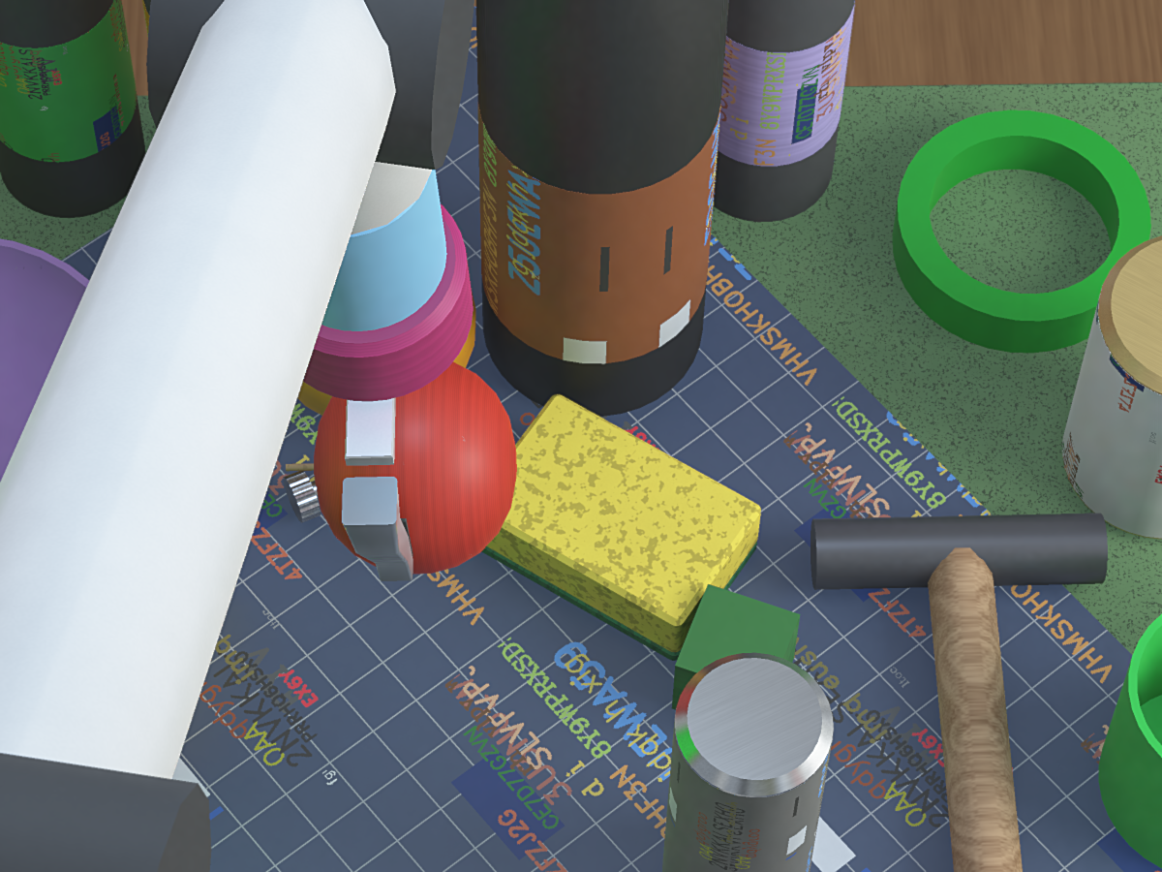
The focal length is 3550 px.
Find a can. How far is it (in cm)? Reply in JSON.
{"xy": [747, 767], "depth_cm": 117.3}
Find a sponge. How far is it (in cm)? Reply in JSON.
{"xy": [621, 526], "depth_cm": 133.5}
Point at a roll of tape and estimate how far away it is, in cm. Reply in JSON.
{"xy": [1024, 150], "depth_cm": 144.7}
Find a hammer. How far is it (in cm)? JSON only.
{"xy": [965, 637], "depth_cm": 132.0}
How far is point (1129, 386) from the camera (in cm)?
129.1
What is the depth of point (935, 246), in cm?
141.0
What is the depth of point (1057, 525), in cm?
134.4
